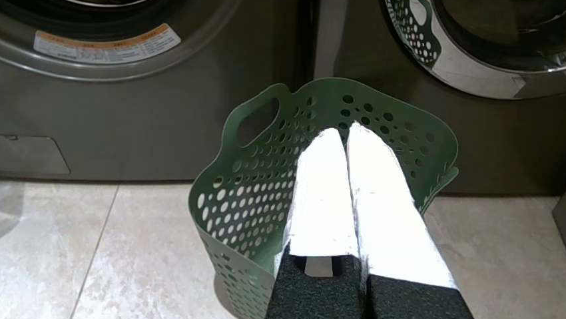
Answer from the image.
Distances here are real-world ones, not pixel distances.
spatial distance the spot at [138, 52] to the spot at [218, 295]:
448 millimeters
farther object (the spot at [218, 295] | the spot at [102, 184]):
the spot at [102, 184]
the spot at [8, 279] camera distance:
814 millimeters
